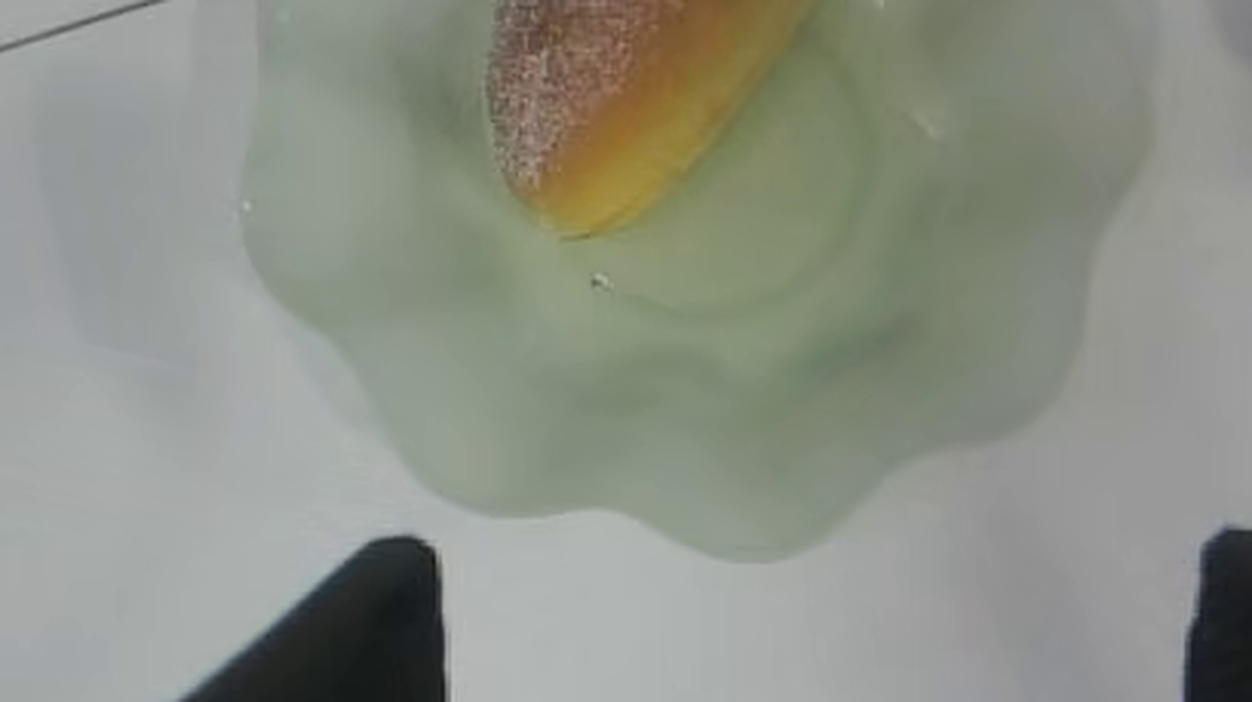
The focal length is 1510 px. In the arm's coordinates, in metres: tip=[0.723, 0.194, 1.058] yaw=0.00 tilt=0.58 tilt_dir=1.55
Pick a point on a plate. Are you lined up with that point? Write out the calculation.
Plate: pixel (851, 295)
Going straight down, the gripper lands at: (779, 587)
Offset right in the picture ≈ 0.019 m
Offset up in the picture ≈ 0.077 m
Picture right, in the arm's axes = (cos(yaw), sin(yaw)) = (cos(0.00), sin(0.00)) = (1.000, 0.000)
Picture up, in the arm's axes = (-sin(yaw), cos(yaw)) = (0.000, 1.000)
Move = offset right * picture right + offset up * picture up = 0.019 * (1.000, 0.000) + 0.077 * (0.000, 1.000) = (0.019, 0.077) m
Target = tip + move = (0.723, 0.194) + (0.019, 0.077) = (0.742, 0.271) m
Length of the move = sqrt(0.019^2 + 0.077^2) = 0.079 m
Lined up (within 0.02 m)? 0.079 >= 0.02, so no
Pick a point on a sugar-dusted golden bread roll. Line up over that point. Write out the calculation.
Sugar-dusted golden bread roll: pixel (658, 1)
Going straight down, the gripper lands at: (779, 587)
Offset right in the picture ≈ -0.031 m
Offset up in the picture ≈ 0.137 m
Picture right, in the arm's axes = (cos(yaw), sin(yaw)) = (cos(0.00), sin(0.00)) = (1.000, 0.000)
Picture up, in the arm's axes = (-sin(yaw), cos(yaw)) = (0.000, 1.000)
Move = offset right * picture right + offset up * picture up = -0.031 * (1.000, 0.000) + 0.137 * (0.000, 1.000) = (-0.031, 0.137) m
Target = tip + move = (0.723, 0.194) + (-0.031, 0.137) = (0.692, 0.331) m
Length of the move = sqrt((-0.031)^2 + 0.137^2) = 0.140 m
Lined up before the move (within 0.02 m)? 0.140 >= 0.02, so no
